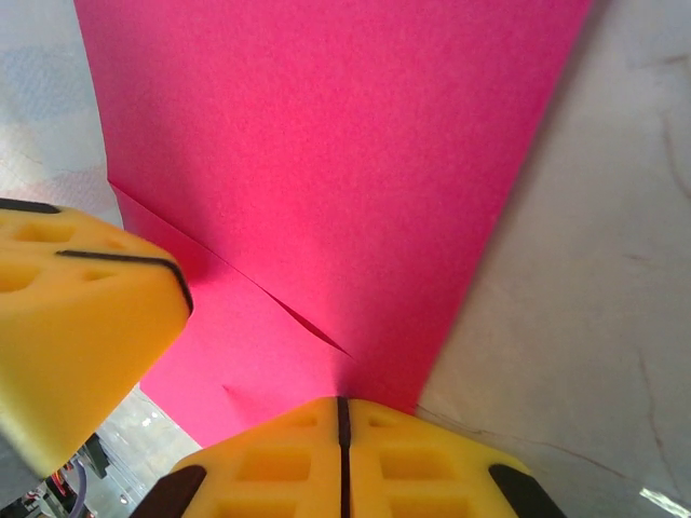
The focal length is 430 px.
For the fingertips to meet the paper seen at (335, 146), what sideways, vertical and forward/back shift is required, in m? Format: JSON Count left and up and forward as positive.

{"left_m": 0.002, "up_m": 0.060, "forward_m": -0.004}

